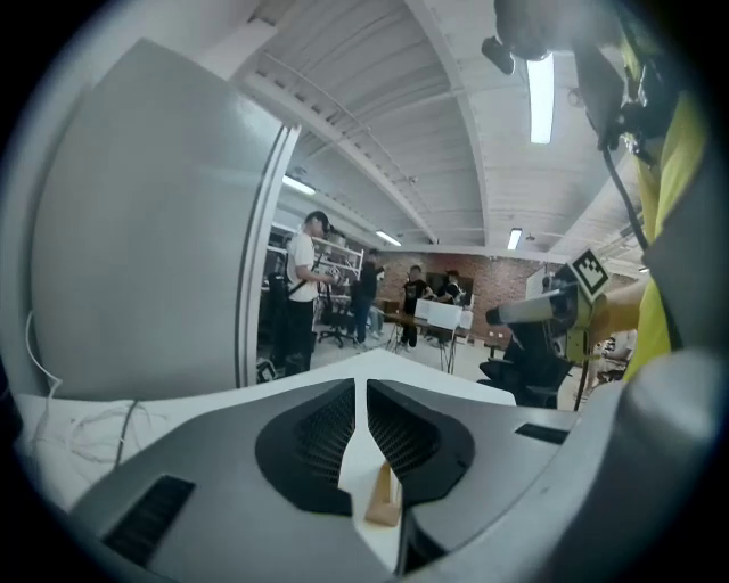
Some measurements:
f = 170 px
**Question:** which one is more distant the surface at (x=437, y=140) or the surface at (x=340, y=222)
**Answer:** The surface at (x=340, y=222).

**Question:** How far is the surface at (x=437, y=140) located from the surface at (x=442, y=364)?
**Answer:** 10.7 feet.

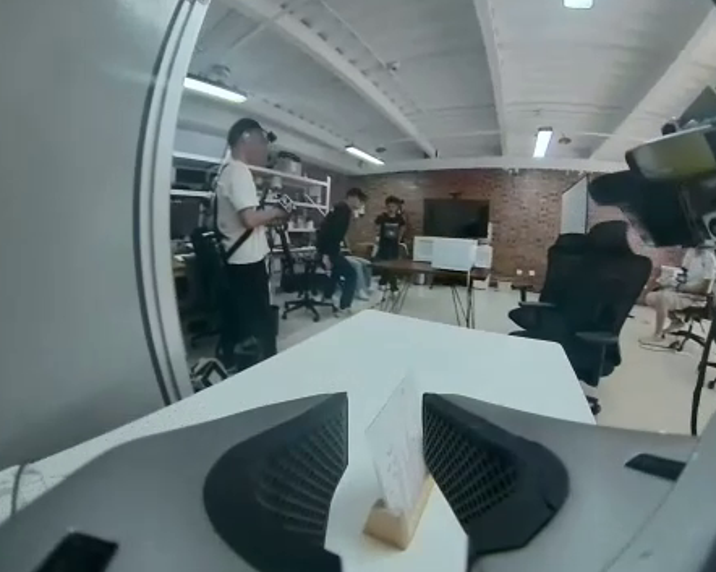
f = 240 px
**Question:** which one is more distant the surface at (x=409, y=156) or the surface at (x=438, y=305)
**Answer:** The surface at (x=409, y=156).

**Question:** How far is the surface at (x=438, y=305) located from the surface at (x=332, y=315)?
**Answer:** 5.1 feet.

